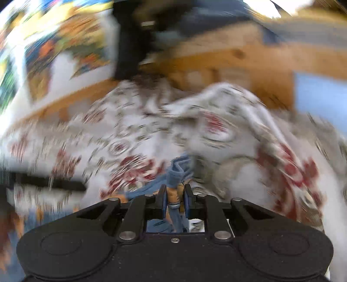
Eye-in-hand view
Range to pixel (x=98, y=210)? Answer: Depth: 2.9 inches.
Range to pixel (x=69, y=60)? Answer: Depth: 26.4 inches.
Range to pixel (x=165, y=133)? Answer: Depth: 14.4 inches.
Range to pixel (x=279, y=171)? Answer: Depth: 5.2 inches.
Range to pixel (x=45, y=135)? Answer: Depth: 20.4 inches.
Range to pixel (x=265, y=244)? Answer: Depth: 1.8 inches.
